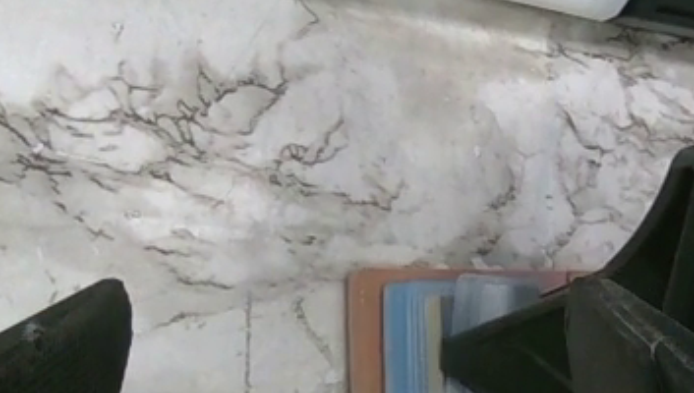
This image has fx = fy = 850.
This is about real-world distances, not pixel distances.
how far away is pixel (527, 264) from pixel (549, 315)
Looks like 8.0 cm.
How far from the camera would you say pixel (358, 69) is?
Close to 29.9 cm.
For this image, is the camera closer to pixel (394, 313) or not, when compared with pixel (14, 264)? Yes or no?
no
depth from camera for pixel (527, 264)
It's about 32.9 cm away.
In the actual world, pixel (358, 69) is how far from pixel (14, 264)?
That's roughly 13.0 cm.
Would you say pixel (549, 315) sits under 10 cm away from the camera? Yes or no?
no
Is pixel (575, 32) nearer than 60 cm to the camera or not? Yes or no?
yes
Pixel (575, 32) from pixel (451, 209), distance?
Around 10.4 cm, point to point.
